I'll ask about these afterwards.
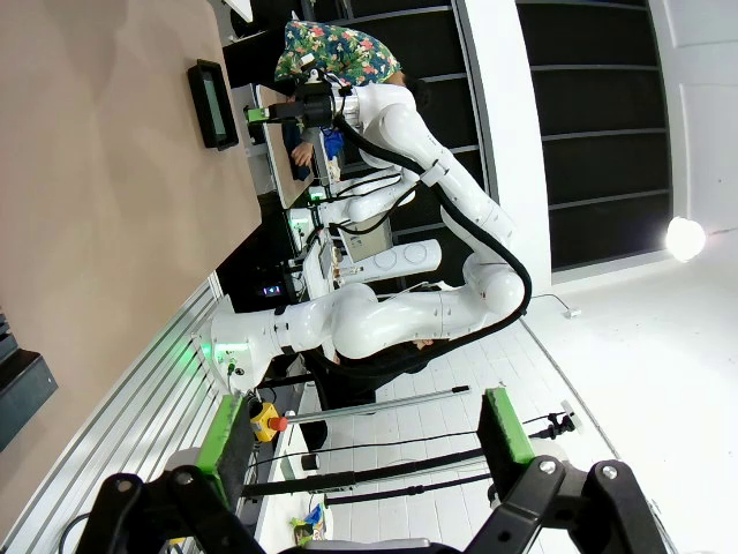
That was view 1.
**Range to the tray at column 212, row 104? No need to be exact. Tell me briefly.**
Depth: 0.8 metres.

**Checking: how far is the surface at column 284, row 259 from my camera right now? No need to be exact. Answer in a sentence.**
Its depth is about 2.0 metres.

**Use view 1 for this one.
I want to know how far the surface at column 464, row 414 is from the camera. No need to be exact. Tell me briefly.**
Roughly 3.4 metres from the viewpoint.

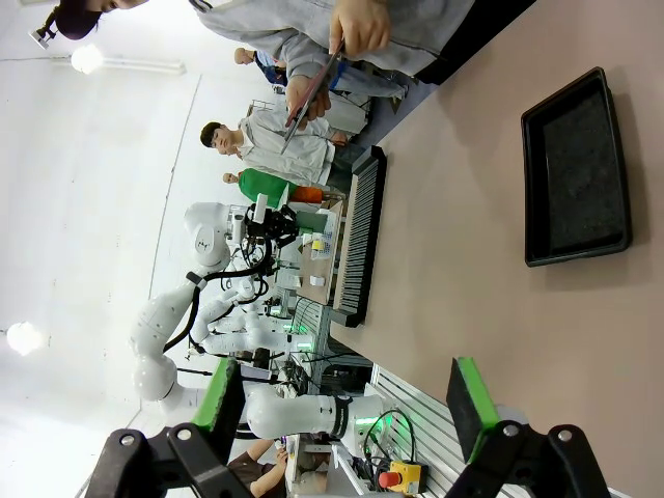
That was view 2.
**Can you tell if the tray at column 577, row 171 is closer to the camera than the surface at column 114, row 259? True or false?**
true

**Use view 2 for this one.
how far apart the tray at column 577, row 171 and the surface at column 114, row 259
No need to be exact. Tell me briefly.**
5.8 metres

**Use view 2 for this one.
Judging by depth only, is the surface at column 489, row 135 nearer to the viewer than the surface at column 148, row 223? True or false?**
true

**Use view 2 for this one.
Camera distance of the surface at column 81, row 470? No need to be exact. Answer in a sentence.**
It's roughly 2.7 metres from the lens.

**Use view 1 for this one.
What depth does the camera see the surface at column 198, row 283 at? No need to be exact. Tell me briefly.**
Roughly 0.6 metres from the viewpoint.

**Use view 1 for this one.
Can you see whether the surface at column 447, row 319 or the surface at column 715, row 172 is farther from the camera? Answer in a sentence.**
That's the surface at column 715, row 172.

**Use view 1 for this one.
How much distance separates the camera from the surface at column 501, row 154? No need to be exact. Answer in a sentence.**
I'd estimate 4.4 metres.

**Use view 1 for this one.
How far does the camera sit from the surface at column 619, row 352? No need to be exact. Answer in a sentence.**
It's about 3.5 metres away.

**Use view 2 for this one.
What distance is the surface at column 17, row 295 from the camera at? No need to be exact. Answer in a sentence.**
That's 4.1 metres.

